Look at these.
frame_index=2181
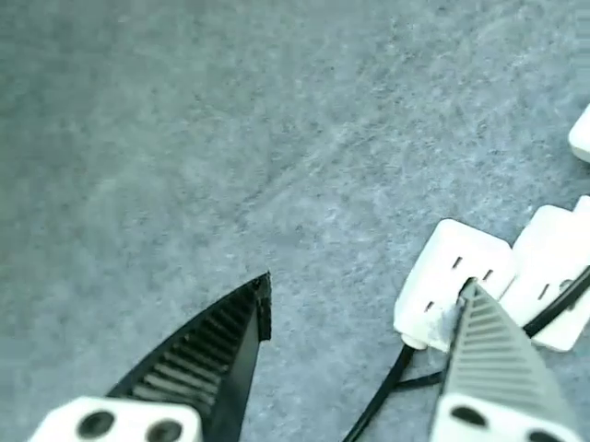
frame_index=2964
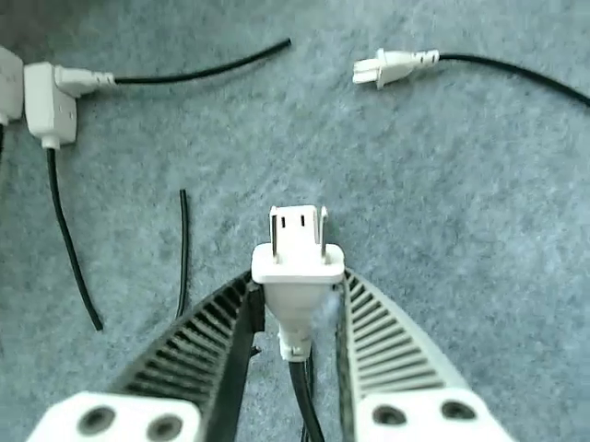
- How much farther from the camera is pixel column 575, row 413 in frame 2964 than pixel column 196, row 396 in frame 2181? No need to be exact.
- 14 centimetres
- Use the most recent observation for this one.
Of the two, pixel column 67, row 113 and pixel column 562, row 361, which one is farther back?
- pixel column 67, row 113
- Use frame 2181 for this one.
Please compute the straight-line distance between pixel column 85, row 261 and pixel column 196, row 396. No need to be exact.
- 15 centimetres
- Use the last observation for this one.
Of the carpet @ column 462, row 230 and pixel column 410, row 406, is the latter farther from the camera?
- no
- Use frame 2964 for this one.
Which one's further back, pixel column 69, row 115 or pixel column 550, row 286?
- pixel column 69, row 115
